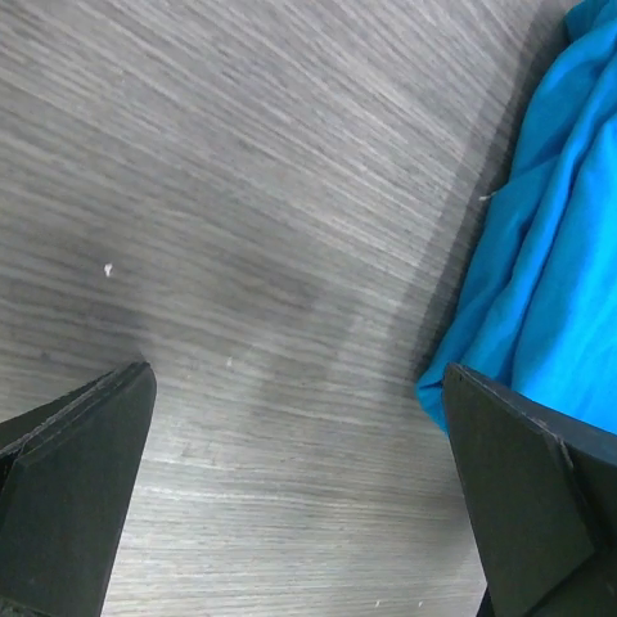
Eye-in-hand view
Prompt: Does the blue cloth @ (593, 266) lie left or right of the jaws?
Response: Right

